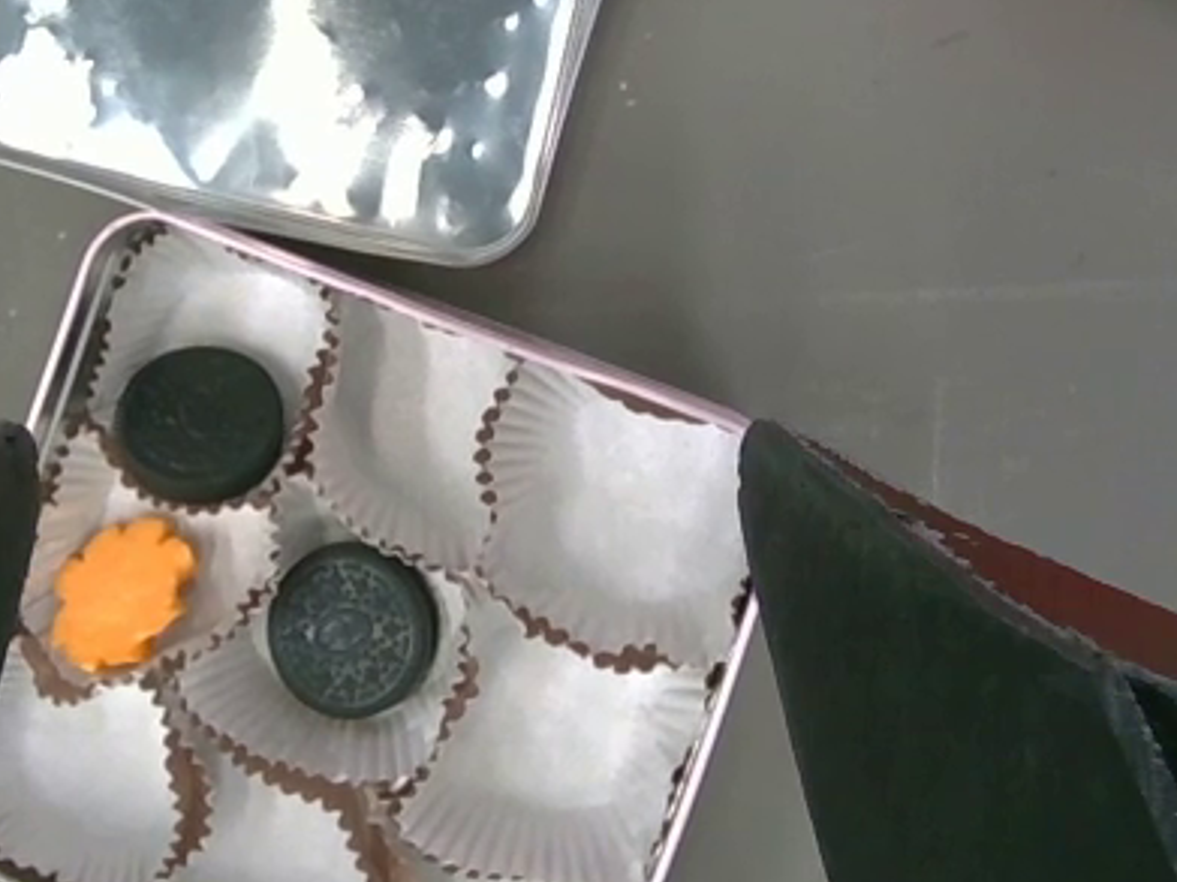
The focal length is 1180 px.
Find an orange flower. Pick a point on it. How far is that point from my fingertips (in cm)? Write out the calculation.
Where the fingertips would meet: pixel (385, 447), depth ≈ 14.9 cm
Orange flower: pixel (121, 588), depth ≈ 32.2 cm
Ahead = object depth - fingertip depth = 32.2 - 14.9 = 17.3 cm
Right of the fingertips ≈ -7.7 cm
Down from the fingertips ≈ 6.2 cm
Total distance = sqrt(ahead^2 + right^2 + down^2) = sqrt(17.3^2 + (-7.7)^2 + 6.2^2) = 19.9 cm
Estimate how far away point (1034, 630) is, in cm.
8.3
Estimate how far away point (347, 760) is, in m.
0.300
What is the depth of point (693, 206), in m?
0.316
